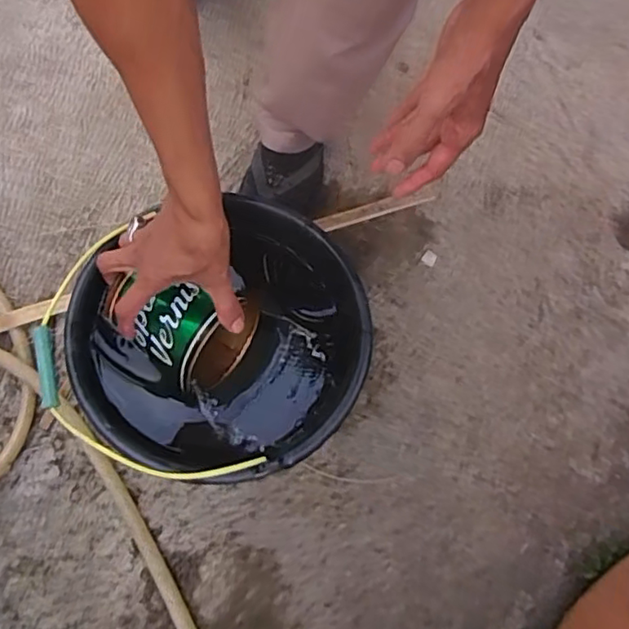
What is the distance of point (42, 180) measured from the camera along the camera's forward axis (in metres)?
0.799

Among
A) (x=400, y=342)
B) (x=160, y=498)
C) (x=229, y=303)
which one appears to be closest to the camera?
(x=229, y=303)

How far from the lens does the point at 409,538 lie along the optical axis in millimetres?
721

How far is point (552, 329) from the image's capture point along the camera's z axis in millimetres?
827

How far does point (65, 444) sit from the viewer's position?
693 mm

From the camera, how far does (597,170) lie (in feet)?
3.025

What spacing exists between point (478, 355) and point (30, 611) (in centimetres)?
58.9

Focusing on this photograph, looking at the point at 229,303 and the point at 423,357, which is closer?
the point at 229,303

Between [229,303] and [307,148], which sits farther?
[307,148]

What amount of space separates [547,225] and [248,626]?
64.0cm

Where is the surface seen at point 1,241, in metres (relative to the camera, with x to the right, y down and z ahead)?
(-0.417, -0.097, 0.766)

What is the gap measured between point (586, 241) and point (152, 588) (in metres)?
0.710

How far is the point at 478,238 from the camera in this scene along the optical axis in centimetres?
86.8

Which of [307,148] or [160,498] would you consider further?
[307,148]

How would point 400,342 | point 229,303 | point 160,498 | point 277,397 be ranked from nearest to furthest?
point 229,303 → point 277,397 → point 160,498 → point 400,342

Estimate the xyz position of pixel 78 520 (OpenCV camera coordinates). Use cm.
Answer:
(-26.2, 22.6, 67.1)

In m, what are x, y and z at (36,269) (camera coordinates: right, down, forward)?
(-0.363, -0.059, 0.757)

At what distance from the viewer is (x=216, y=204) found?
0.454 metres

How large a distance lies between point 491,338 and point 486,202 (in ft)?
0.678

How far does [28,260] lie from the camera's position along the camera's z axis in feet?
2.494

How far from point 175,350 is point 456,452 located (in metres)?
0.383

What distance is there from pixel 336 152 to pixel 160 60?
0.551m

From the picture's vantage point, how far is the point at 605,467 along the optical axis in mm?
784
